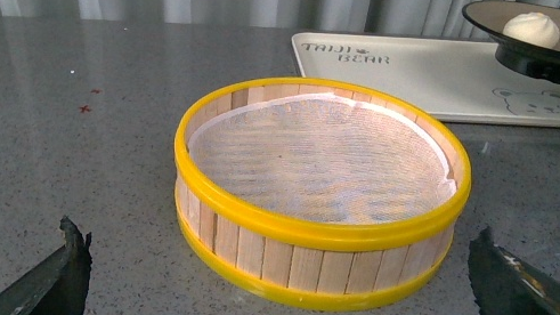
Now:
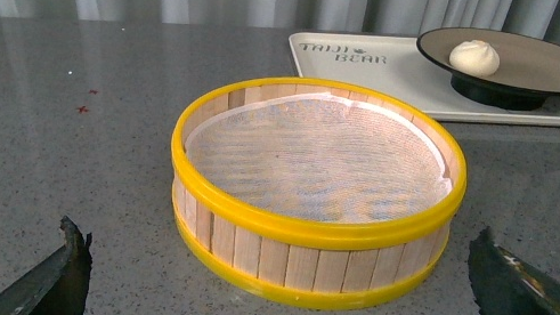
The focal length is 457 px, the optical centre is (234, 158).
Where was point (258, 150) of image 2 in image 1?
[261, 150]
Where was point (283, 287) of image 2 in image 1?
[286, 287]
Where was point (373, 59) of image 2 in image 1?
[376, 60]
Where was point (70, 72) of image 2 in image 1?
[72, 71]
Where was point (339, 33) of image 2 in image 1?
[341, 33]
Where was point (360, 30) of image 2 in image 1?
[363, 30]
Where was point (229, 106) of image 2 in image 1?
[232, 106]
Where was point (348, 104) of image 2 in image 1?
[351, 104]
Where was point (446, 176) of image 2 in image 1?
[450, 177]
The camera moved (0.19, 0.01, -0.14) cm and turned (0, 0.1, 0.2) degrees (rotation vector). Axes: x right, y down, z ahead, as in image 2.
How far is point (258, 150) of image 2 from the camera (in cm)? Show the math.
In image 1: (261, 150)
Lens distortion: small
With the camera's turn undone = (261, 150) rotated by (0, -0.1, -0.2) degrees = (260, 150)
Parallax in x = 260 - 258 = 2 px, too small to triangulate
Estimated depth ≈ 39.5 cm
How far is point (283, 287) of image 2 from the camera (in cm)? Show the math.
In image 1: (286, 287)
Lens distortion: small
With the camera's turn undone = (286, 287) rotated by (0, -0.1, -0.2) degrees = (286, 287)
Parallax in x = 286 - 283 = 3 px, too small to triangulate
Estimated depth ≈ 28.4 cm
